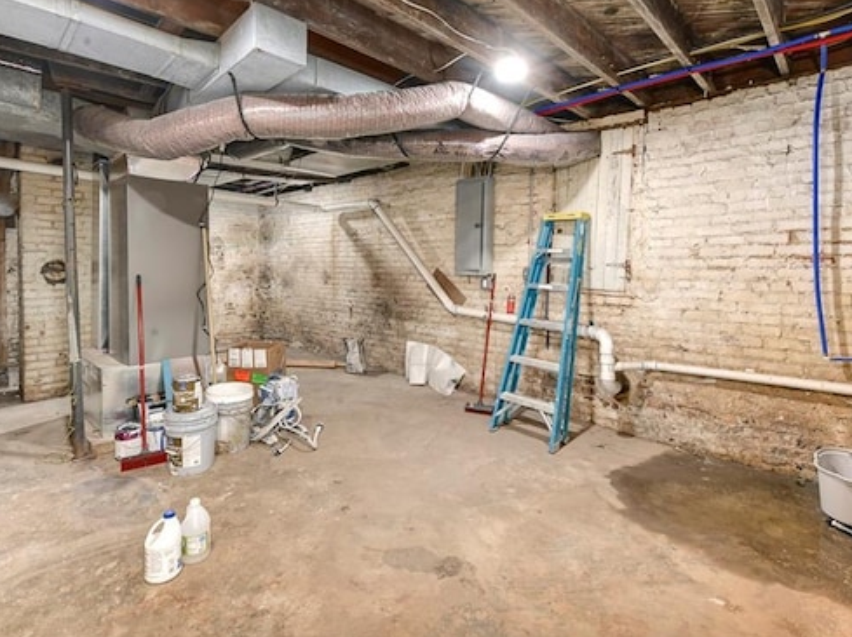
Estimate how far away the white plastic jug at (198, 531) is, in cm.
196.7
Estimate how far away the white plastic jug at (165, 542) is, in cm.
183.0
